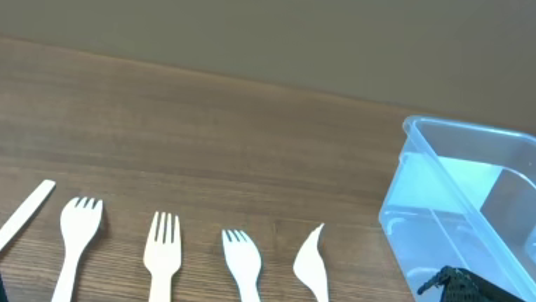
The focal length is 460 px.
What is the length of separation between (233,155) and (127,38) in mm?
245

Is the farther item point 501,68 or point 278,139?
point 501,68

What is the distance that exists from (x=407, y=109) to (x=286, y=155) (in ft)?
0.870

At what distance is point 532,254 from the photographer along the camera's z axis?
0.415 meters

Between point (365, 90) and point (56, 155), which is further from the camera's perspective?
point (365, 90)

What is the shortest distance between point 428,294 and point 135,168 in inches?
10.12

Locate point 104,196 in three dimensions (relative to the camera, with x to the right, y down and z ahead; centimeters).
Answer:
(-13.3, 3.7, 36.1)

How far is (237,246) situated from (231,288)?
1.36 inches

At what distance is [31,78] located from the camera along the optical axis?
484mm

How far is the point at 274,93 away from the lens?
61.0cm

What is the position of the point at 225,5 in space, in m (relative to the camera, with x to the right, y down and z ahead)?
(-0.055, -0.185, 0.566)

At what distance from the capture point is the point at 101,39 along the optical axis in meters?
0.578

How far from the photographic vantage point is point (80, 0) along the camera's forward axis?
1.791 ft

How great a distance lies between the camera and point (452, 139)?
39.4cm

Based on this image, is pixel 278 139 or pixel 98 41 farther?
pixel 98 41

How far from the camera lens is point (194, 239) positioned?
13.68 inches

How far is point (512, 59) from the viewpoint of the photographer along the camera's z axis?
64.0 centimetres
